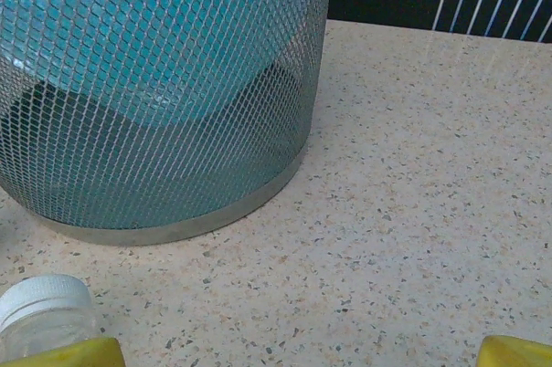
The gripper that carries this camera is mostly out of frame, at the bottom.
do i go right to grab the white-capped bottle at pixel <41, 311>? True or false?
false
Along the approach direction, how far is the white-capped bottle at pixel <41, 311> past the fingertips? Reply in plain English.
Close to 3.6cm.
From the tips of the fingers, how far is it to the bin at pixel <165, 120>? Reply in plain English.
It's 11.2cm.
